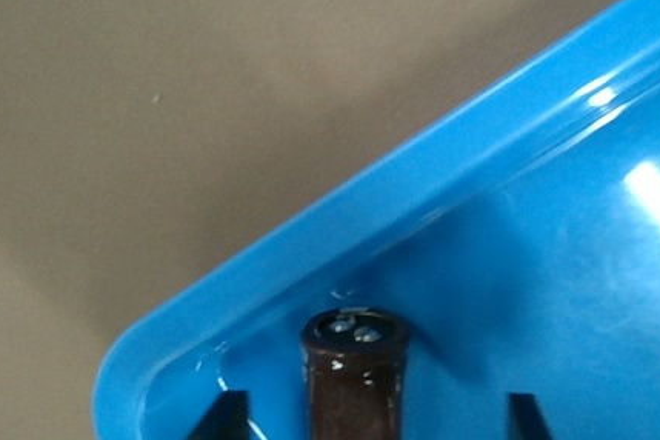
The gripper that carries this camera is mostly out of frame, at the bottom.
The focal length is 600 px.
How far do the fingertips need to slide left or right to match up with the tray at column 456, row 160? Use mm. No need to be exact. Estimate: 20 mm to the right.
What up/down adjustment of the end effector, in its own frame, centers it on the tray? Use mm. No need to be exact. You need 76 mm up.
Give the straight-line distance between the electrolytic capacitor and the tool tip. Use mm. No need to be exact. Around 12 mm, I'd say.
